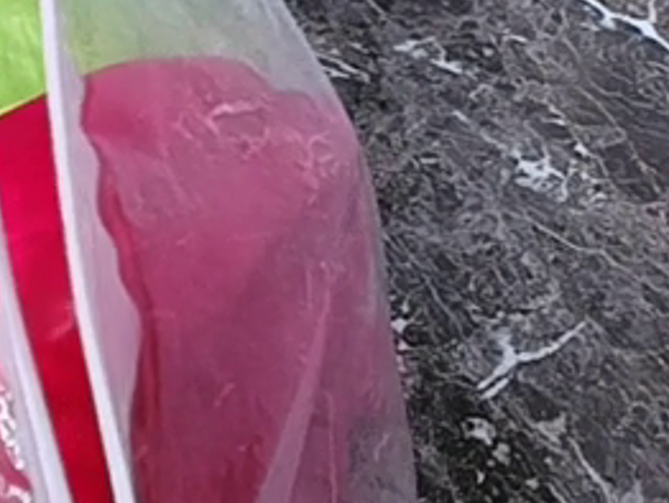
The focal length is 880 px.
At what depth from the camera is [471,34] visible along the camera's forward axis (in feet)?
1.797

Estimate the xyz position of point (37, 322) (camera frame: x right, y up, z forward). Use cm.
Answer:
(-3.5, -0.8, 9.9)

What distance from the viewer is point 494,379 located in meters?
0.419

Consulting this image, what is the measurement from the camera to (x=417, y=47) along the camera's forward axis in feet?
1.770

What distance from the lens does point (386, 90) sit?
0.517 metres

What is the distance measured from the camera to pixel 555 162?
493mm

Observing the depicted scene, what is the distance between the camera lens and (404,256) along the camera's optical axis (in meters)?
0.454

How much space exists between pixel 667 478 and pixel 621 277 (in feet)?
0.361

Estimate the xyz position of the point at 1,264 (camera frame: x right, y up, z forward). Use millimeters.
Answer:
(-39, -1, 97)

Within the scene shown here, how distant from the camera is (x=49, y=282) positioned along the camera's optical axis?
0.101 metres

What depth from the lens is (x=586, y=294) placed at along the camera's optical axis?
1.464 ft

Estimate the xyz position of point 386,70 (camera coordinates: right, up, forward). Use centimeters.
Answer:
(3.4, 11.0, 52.7)

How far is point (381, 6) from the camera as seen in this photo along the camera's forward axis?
559 millimetres
